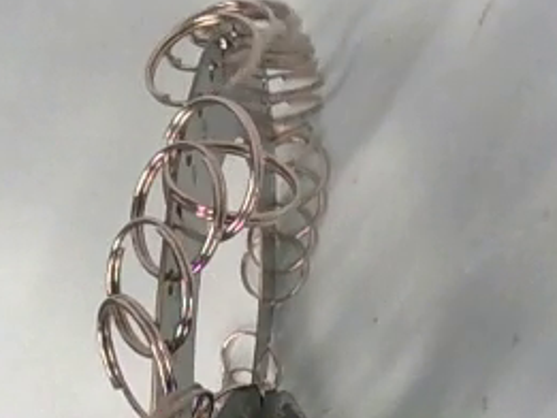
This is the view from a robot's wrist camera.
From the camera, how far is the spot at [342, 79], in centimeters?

I'd say 25.8 centimeters.

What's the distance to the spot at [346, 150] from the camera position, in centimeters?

Maybe 25.6 centimeters.

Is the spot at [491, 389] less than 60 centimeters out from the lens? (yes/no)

yes

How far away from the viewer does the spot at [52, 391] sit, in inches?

I'd say 12.2 inches.

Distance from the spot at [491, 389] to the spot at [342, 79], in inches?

Approximately 4.0 inches.

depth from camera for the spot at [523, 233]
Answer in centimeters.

It's 23.2 centimeters away.

